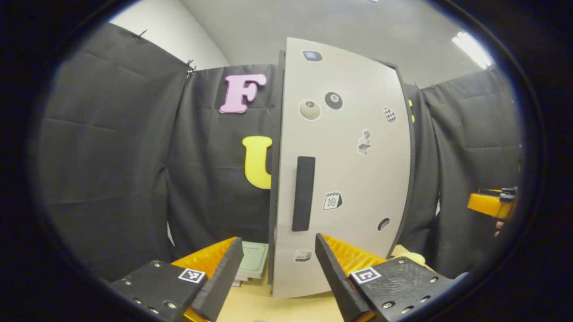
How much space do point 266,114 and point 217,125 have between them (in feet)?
1.110

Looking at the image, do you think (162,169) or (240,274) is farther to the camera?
(162,169)

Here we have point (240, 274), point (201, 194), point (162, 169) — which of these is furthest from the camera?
point (201, 194)

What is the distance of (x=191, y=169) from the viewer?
36.85 inches

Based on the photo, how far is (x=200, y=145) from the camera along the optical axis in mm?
982

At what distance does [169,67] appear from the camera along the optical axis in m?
0.678

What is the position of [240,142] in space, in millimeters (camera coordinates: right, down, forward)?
(-291, -133, 992)

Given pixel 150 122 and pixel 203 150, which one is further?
pixel 203 150

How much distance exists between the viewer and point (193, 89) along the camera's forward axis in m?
0.977

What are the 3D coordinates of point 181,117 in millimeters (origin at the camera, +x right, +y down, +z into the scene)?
(-703, -331, 890)

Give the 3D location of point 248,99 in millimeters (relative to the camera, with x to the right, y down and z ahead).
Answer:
(-263, -484, 1033)

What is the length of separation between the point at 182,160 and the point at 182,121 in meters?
0.303

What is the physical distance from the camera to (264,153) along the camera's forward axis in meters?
0.974

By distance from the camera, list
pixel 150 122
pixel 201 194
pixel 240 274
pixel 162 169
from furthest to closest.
pixel 201 194
pixel 162 169
pixel 150 122
pixel 240 274

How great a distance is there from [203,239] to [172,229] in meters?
0.269

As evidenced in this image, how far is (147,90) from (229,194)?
0.874 metres

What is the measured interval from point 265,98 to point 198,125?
0.520 meters

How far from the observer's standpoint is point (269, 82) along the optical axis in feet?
3.431

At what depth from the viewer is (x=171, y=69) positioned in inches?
27.55

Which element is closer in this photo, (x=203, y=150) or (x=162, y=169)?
(x=162, y=169)

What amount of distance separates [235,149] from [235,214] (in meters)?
0.470

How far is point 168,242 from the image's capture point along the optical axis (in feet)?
2.158

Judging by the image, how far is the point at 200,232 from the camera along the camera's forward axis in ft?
3.034
